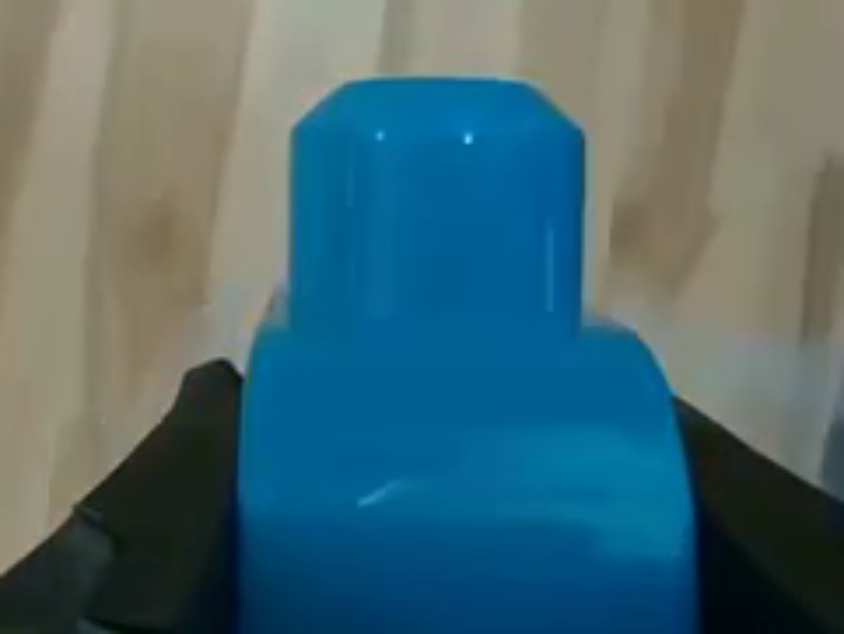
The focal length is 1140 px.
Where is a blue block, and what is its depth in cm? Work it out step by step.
Location: (464, 513)
Edge pixels: (239, 462), (681, 462)
Size in pixels = 681 - 239 = 442 px
True size ≈ 3.2 cm
Distance = focal length * true size / size in pixels = 1140 * 3.2 / 442 = 8.3 cm
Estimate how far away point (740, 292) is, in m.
0.403
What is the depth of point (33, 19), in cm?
36.0
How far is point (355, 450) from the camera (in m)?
0.083
